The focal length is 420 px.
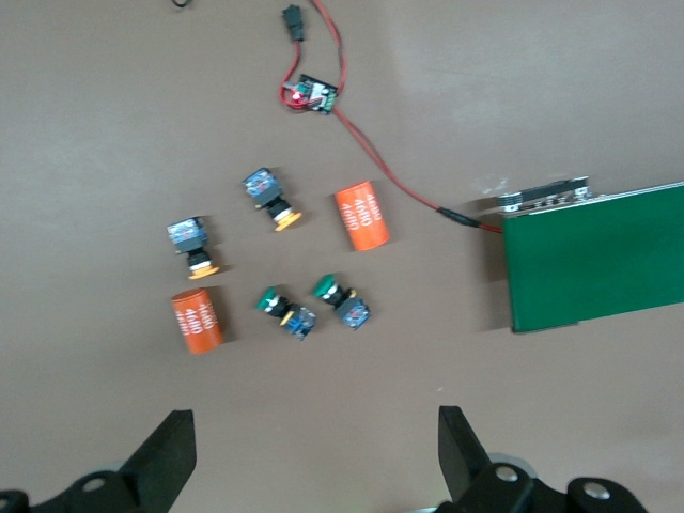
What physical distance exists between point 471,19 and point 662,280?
1.306 ft

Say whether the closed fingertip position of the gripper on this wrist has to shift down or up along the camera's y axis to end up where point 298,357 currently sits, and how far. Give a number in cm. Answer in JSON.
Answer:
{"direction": "down", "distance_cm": 7.8}

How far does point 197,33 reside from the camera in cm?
50.2

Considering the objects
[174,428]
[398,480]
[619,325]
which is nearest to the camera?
[174,428]

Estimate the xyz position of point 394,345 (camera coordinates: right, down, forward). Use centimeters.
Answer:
(7.2, 12.3, 60.2)

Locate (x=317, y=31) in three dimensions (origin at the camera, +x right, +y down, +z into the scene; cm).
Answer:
(-3.4, -28.2, 50.5)

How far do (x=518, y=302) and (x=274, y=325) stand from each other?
330 mm

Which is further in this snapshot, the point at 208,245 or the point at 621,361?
the point at 621,361

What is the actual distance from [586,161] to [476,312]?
0.249 meters

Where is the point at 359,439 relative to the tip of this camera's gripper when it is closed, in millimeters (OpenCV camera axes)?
(32, 213, 471)

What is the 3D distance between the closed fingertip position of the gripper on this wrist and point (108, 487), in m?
0.079

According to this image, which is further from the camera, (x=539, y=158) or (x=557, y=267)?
(x=539, y=158)

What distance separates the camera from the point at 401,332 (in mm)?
597

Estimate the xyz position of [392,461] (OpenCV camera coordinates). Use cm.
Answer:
(7.4, 31.3, 64.4)

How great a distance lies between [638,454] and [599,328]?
0.234 meters

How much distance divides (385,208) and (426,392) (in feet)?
0.927

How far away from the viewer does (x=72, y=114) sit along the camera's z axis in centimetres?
52.0

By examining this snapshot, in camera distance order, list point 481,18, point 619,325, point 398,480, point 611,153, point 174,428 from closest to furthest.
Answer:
point 174,428, point 481,18, point 611,153, point 619,325, point 398,480

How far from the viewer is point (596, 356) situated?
611mm

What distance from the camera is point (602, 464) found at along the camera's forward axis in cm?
65.4

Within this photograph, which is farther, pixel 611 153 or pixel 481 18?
pixel 611 153

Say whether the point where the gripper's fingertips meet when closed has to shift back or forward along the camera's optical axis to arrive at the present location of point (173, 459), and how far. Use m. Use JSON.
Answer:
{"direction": "back", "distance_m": 0.033}

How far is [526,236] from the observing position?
0.498 meters

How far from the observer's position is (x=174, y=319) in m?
0.586

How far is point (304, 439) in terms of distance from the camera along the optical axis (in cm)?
63.3

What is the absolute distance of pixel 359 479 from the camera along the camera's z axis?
2.135 feet

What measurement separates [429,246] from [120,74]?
45.3cm
